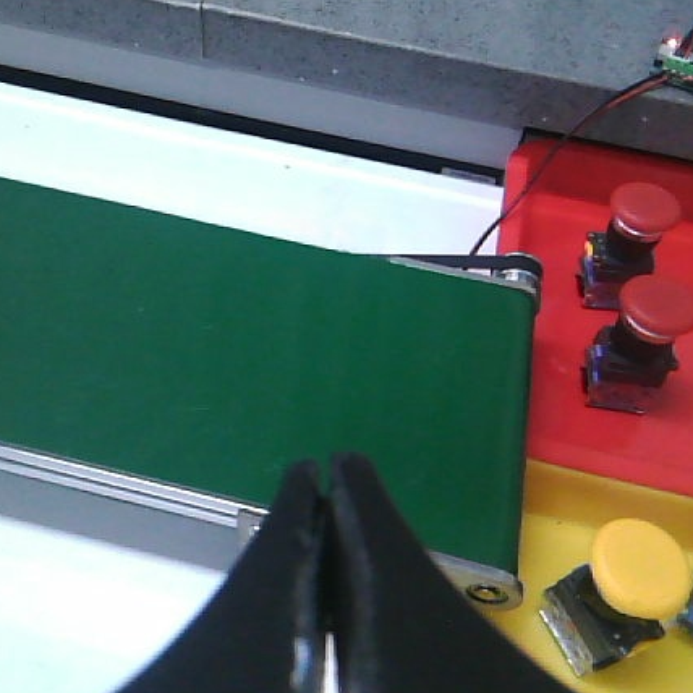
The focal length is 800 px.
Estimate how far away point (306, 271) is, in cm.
39.5
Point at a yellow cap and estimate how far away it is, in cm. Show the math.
Location: (640, 565)
Edges: (591, 569), (688, 569)
Apparent span = 688 - 591 = 97 px
True span ≈ 3.6 cm
Distance from the camera = focal length * true span / apparent span = 800 * 3.6 / 97 = 29.7 cm
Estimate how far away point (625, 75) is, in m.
0.488
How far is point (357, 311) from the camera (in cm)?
38.1
